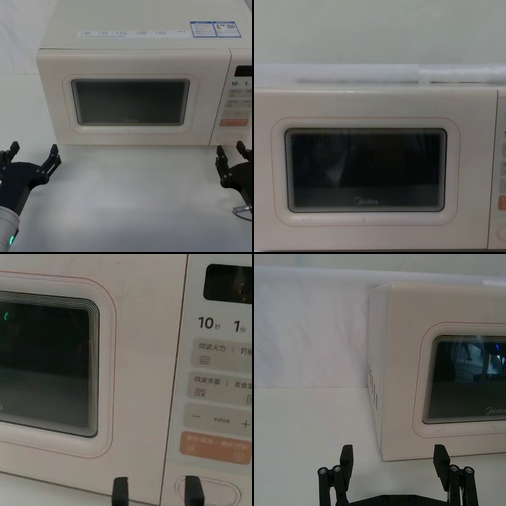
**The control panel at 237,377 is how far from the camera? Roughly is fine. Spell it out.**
twenty-three centimetres

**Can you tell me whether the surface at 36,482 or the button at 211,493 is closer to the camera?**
the button at 211,493

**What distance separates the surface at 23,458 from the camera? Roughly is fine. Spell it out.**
thirty-two centimetres

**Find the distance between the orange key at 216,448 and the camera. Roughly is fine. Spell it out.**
twenty-six centimetres

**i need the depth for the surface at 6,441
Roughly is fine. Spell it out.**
thirty-two centimetres

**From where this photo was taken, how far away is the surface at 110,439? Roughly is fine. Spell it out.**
twenty-eight centimetres

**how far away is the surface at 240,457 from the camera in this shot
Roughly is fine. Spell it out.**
twenty-five centimetres

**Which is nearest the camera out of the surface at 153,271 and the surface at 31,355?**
the surface at 153,271

